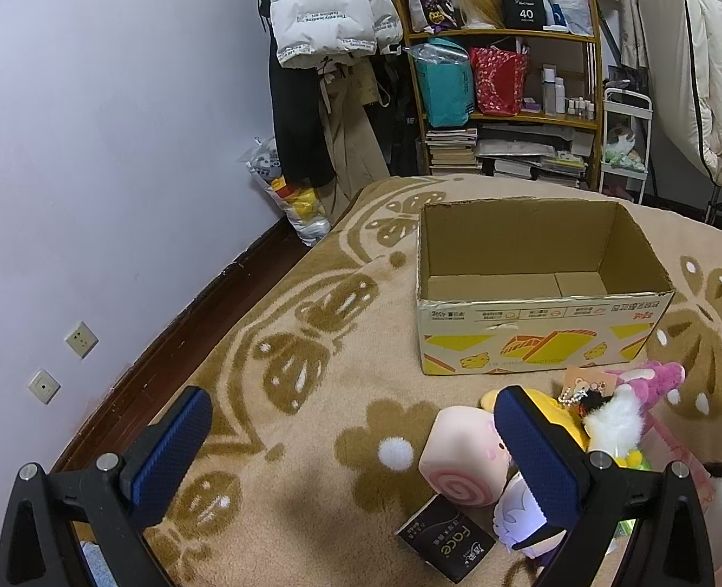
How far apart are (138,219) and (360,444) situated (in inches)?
39.18

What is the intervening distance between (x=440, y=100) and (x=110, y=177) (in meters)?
1.105

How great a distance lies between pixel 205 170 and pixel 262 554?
1165mm

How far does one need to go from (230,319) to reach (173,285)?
0.887 ft

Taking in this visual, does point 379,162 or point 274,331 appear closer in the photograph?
point 274,331

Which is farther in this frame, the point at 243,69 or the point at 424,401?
the point at 243,69

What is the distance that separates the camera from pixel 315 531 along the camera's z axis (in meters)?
0.223

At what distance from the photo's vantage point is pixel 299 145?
1.066 metres

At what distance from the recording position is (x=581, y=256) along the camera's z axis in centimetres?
34.9

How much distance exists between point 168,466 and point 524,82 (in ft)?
4.308

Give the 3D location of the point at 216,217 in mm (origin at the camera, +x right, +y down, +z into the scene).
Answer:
(-538, -283, 1146)

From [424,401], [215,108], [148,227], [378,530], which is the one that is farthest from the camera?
[215,108]

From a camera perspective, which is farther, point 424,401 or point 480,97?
point 480,97

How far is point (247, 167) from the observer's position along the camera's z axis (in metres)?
1.195

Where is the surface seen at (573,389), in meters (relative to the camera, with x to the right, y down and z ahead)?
(0.184, 0.083, 0.238)

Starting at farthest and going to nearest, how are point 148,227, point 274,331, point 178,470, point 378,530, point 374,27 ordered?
point 148,227 > point 374,27 > point 274,331 > point 378,530 > point 178,470

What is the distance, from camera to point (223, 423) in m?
0.332

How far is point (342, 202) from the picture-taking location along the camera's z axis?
4.244 feet

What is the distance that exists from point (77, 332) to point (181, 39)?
102.8 centimetres

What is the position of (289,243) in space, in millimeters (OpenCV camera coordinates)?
(-318, -225, 1465)

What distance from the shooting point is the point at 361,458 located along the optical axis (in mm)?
269

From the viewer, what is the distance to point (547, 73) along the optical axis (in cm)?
84.9

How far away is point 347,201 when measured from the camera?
1298 millimetres
